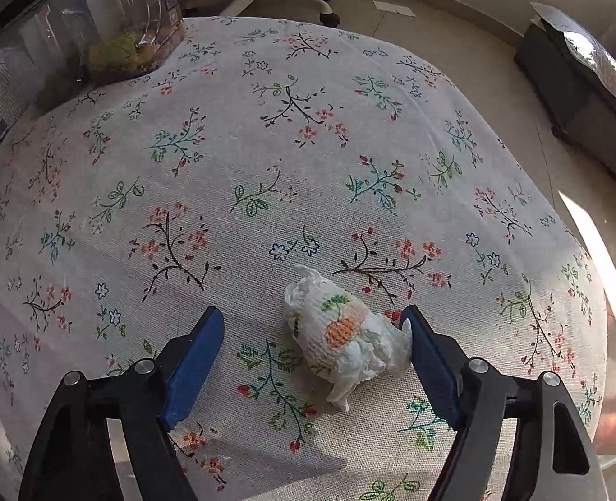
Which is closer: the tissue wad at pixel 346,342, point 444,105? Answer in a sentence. The nearer to the camera, of the tissue wad at pixel 346,342 and point 444,105, is the tissue wad at pixel 346,342.
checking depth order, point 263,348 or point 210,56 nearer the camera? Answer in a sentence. Comparing how far point 263,348 and point 210,56 are from the camera, the nearer is point 263,348.
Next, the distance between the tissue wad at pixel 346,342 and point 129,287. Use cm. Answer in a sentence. A string stretched from the tissue wad at pixel 346,342 to point 129,287 would measure 11.1 centimeters.
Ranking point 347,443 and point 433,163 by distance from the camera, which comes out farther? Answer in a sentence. Comparing point 347,443 with point 433,163, the object at greater depth is point 433,163.
